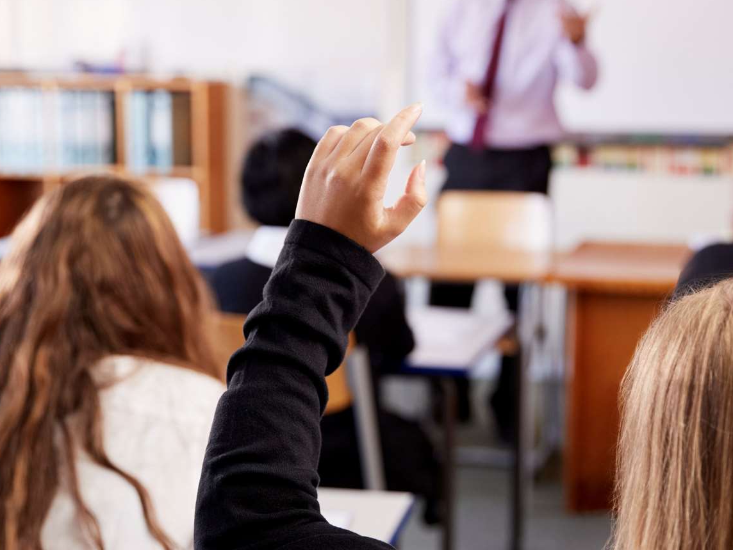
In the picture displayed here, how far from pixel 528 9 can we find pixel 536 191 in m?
0.85

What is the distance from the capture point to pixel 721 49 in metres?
4.90

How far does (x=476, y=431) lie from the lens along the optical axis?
14.3 ft

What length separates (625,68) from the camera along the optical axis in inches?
197

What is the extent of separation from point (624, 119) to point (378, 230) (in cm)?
452

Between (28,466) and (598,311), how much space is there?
7.64 feet

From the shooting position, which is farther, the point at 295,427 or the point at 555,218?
the point at 555,218

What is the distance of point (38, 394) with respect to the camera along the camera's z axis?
1360 millimetres

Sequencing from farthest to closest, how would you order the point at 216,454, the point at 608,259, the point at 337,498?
1. the point at 608,259
2. the point at 337,498
3. the point at 216,454

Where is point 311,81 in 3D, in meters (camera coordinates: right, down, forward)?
(-0.26, -0.90, 5.18)

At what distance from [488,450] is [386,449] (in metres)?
1.40

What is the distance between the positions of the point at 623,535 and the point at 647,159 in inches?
178

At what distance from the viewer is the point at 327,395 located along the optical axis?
2.56ft

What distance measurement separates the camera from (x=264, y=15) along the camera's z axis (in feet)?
17.1

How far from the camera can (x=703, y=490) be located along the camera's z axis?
0.62 m

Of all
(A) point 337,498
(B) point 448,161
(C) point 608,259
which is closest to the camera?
(A) point 337,498

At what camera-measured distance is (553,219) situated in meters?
5.00

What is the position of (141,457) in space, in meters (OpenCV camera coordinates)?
(-0.28, 0.22, 1.38)

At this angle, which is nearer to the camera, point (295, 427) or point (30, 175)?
point (295, 427)

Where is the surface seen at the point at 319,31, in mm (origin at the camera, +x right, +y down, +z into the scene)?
(-217, -1124, 5139)

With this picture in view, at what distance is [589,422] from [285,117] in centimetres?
240

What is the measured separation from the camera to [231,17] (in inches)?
206
